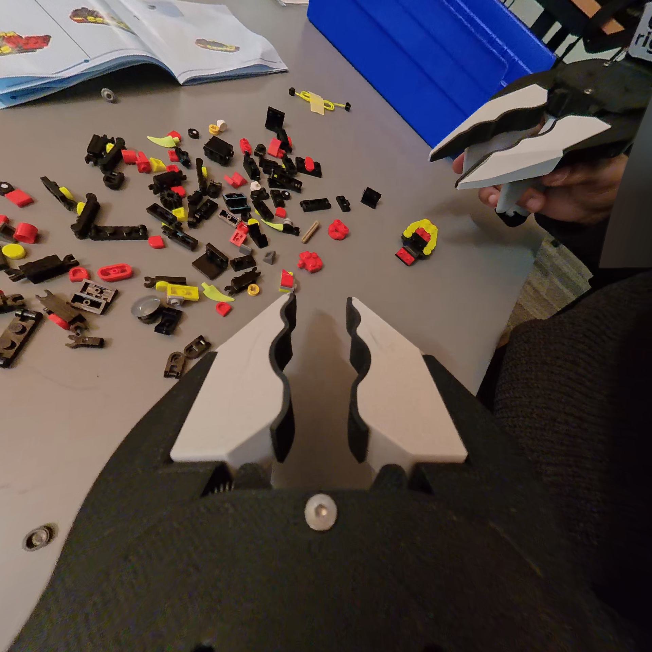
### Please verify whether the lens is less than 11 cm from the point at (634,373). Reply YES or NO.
NO.

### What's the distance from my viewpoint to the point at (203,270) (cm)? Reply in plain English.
The point at (203,270) appears at a camera distance of 17.5 cm.

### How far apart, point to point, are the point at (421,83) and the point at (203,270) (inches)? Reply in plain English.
In the real scene, the point at (421,83) and the point at (203,270) are separated by 13.9 in, point to point.

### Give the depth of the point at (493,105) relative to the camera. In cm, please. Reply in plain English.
The point at (493,105) appears at a camera distance of 20.7 cm.

